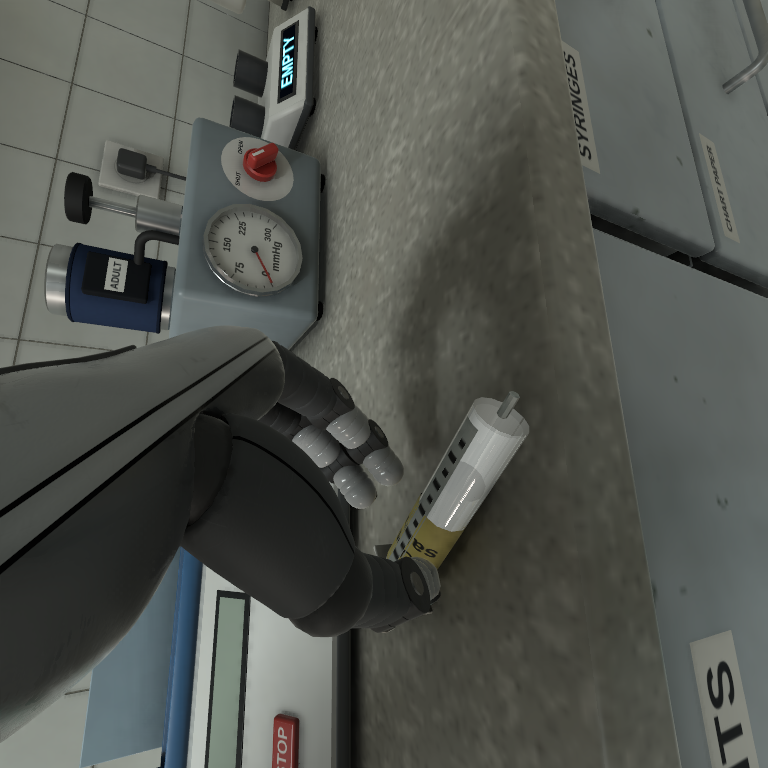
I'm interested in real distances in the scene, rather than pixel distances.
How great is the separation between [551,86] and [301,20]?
45.3 centimetres

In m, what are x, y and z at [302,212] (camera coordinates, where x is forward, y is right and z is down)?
(0.382, -0.073, -0.154)

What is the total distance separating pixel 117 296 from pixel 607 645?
40.7 cm

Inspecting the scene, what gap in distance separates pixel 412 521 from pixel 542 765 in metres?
0.086

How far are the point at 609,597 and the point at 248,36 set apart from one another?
1.130 meters

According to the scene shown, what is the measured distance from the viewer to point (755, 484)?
0.242m

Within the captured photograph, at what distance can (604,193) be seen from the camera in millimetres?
240

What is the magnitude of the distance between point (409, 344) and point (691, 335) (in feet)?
0.543

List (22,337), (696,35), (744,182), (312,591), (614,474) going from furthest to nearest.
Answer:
(22,337), (696,35), (744,182), (614,474), (312,591)

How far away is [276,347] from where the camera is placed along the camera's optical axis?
0.142 m

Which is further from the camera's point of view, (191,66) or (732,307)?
(191,66)

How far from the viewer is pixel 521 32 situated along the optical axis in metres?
0.186

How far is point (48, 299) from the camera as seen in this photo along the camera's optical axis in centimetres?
35.6

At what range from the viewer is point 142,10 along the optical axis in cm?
77.5

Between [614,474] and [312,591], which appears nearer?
[312,591]

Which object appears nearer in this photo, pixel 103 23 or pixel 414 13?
pixel 414 13

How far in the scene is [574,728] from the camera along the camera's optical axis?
0.417 ft

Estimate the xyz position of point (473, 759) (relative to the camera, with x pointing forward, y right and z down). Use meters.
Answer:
(0.163, 0.034, 0.144)

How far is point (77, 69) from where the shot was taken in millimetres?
696

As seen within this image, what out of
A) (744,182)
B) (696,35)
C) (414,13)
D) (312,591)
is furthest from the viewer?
(696,35)

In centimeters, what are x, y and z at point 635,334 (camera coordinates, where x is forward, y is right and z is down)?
(22.1, 13.1, -2.6)

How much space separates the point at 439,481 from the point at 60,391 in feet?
0.416

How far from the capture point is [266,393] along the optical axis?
0.371 ft
